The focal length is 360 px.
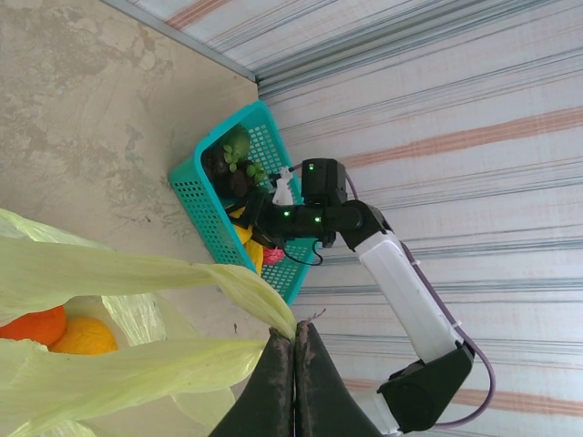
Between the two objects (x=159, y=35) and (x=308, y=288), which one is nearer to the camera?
(x=159, y=35)

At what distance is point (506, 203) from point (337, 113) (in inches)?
16.18

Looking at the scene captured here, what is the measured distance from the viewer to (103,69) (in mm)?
514

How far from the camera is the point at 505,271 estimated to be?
69.1 cm

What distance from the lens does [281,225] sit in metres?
0.588

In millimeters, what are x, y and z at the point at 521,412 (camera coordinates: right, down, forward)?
(456, 384, 686)

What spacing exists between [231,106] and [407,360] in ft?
2.231

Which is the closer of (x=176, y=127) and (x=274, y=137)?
(x=176, y=127)

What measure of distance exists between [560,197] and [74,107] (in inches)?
32.03

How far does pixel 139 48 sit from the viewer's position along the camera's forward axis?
1.886 ft

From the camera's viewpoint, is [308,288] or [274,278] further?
[308,288]

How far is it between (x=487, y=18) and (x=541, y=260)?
1.577 ft

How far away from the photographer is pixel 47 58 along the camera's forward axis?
44.5 cm

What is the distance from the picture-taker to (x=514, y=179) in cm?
68.0

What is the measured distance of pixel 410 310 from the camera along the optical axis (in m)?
0.470

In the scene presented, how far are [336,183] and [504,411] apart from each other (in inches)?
22.95

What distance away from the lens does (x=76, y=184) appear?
0.459 meters

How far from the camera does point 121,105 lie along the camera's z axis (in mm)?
533

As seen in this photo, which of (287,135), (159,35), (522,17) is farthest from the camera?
(287,135)

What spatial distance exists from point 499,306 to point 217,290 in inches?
21.83

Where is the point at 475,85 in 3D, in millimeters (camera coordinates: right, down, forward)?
(375, -263, 705)

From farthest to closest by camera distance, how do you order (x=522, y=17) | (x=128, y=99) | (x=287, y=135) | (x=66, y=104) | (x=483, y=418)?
(x=287, y=135) > (x=483, y=418) > (x=522, y=17) > (x=128, y=99) > (x=66, y=104)

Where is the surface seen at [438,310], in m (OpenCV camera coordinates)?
(0.195, 0.123, 0.457)
